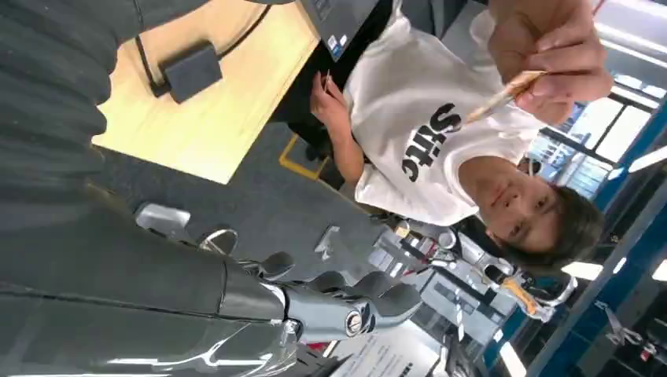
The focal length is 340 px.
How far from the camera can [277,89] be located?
0.575 m

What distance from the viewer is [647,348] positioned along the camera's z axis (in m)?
1.639

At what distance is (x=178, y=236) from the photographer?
1.522 meters

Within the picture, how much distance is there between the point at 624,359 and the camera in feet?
5.485

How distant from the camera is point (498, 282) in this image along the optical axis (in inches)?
67.34

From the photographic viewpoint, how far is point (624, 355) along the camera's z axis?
1.670 meters

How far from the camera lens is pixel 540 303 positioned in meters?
1.802

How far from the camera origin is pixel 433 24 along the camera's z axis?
3.377 ft
